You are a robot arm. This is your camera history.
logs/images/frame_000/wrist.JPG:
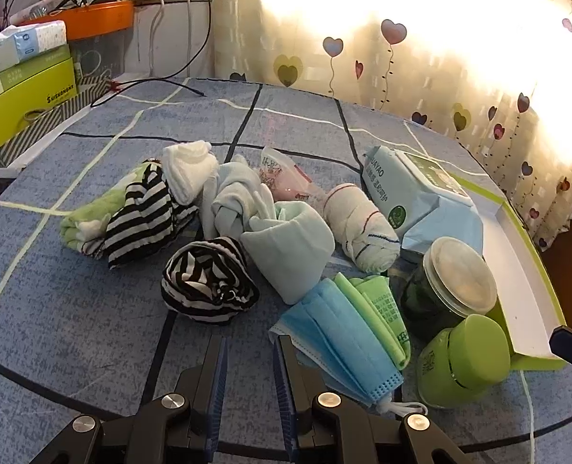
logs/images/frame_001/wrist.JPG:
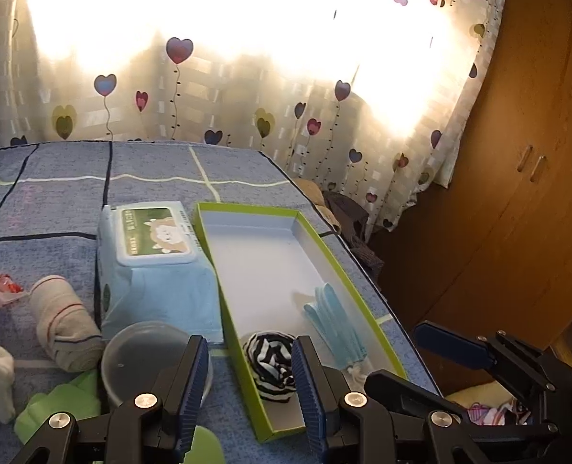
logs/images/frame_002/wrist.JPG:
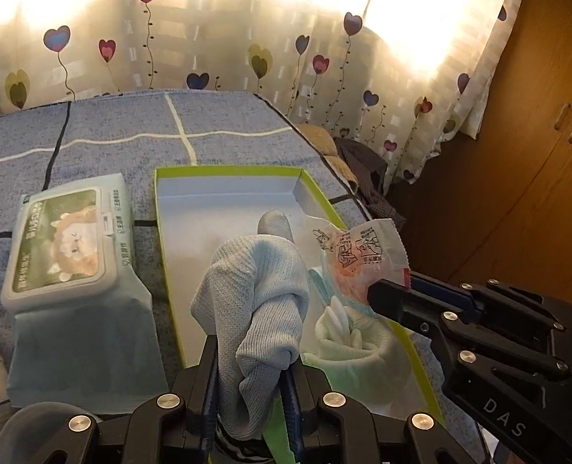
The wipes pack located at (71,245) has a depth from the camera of twelve centimetres.
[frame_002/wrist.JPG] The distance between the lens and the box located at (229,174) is twenty-seven centimetres.
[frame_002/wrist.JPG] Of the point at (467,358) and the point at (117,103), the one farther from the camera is the point at (117,103).
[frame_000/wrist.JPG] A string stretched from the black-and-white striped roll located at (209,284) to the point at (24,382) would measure fifteen centimetres.
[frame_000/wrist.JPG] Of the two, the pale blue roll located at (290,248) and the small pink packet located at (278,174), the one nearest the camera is the pale blue roll.
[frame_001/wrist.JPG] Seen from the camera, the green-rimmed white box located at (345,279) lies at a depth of thirty-four centimetres.
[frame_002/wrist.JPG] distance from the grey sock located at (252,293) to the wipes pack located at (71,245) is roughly ten centimetres
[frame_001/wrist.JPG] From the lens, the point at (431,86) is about seventy-six centimetres away.
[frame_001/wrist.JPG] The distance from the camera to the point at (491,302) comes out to seventy-six centimetres.
